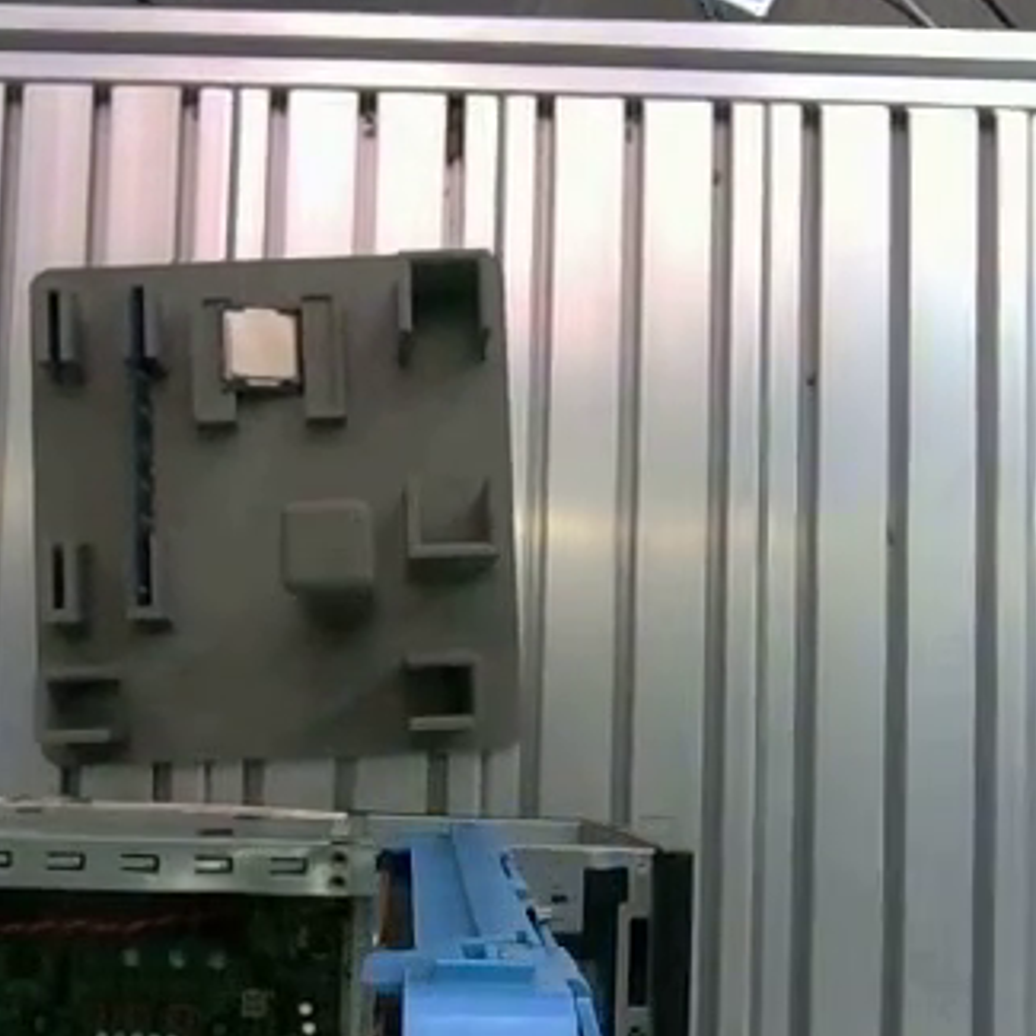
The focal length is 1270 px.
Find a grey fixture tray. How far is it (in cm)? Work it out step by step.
Pixel: (275, 441)
Edge pixels: (262, 262), (281, 756)
Apparent size = sqrt((281 - 262)^2 + (756 - 262)^2) = 494 px
Physical size: about 21.6 cm
Depth = focal length * physical size / apparent size = 1270 * 21.6 / 494 = 55.5 cm
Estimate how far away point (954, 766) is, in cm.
55.2
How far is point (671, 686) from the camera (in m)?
0.554
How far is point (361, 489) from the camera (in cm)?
54.8
